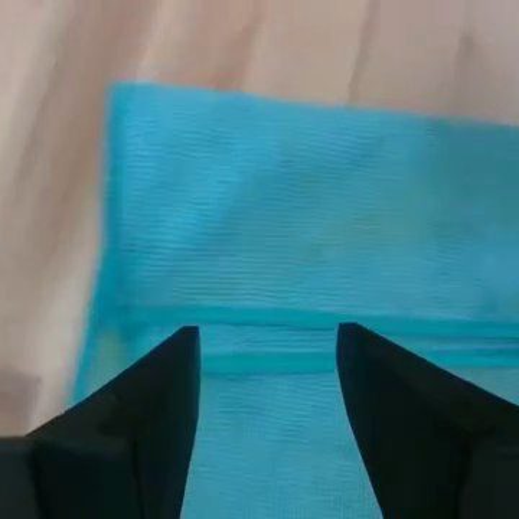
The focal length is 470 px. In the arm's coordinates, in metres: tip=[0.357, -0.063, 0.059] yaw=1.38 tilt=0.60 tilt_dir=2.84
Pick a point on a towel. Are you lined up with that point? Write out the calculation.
Towel: at (307, 216)
Where the gripper would land if lowered straight down: (240, 357)
Offset right in the picture: about 0.026 m
Offset up in the picture: about 0.053 m
Picture right, in the arm's axes = (cos(yaw), sin(yaw)) = (cos(1.38), sin(1.38)) = (0.190, 0.982)
Picture up, in the arm's axes = (-sin(yaw), cos(yaw)) = (-0.982, 0.190)
Move = offset right * picture right + offset up * picture up = 0.026 * (0.190, 0.982) + 0.053 * (-0.982, 0.190) = (-0.047, 0.036) m
Goal = tip + move = (0.357, -0.063) + (-0.047, 0.036) = (0.310, -0.027) m
Distance to move = sqrt((-0.047)^2 + 0.036^2) = 0.059 m
Lined up (within 0.02 m)? 0.059 >= 0.02, so no
